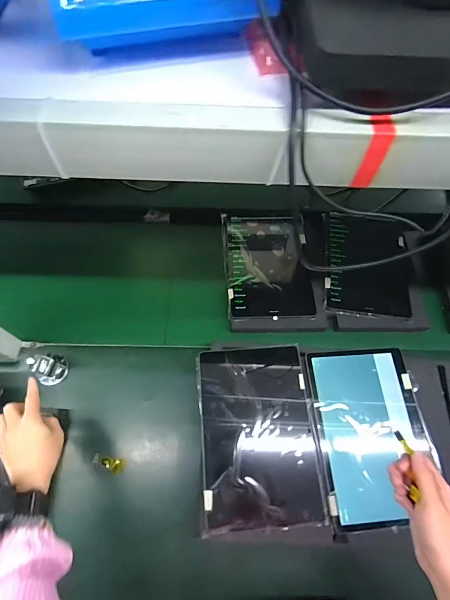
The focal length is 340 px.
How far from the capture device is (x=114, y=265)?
2.423 feet

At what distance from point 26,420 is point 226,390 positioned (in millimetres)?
269

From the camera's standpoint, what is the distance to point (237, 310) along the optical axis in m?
0.629

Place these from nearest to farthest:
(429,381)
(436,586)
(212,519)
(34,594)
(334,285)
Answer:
(34,594), (436,586), (212,519), (429,381), (334,285)

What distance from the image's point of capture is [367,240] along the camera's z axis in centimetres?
69.9

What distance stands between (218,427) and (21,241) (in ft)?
1.698

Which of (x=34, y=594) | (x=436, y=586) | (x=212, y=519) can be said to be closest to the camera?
(x=34, y=594)

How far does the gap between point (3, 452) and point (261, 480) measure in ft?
1.090

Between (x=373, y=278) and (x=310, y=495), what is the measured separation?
1.271ft

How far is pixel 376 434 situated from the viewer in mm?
504

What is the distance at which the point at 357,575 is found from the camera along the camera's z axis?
535mm

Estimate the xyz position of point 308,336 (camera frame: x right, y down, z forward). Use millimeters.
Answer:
(165, 72, 660)

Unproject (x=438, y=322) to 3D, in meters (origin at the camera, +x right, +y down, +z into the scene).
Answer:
(0.381, 0.040, 0.598)

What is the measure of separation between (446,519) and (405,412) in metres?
0.185

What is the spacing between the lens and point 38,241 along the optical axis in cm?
67.2

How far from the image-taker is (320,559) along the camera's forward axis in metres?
0.558

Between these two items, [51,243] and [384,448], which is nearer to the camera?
[384,448]

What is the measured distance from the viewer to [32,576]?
30.8 cm

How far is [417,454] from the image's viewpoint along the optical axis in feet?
1.225

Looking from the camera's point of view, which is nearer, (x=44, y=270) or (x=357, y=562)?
(x=357, y=562)

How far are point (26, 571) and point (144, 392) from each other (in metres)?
0.313

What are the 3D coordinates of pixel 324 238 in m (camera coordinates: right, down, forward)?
(0.202, -0.125, 0.677)

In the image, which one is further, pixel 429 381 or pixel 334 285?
pixel 334 285
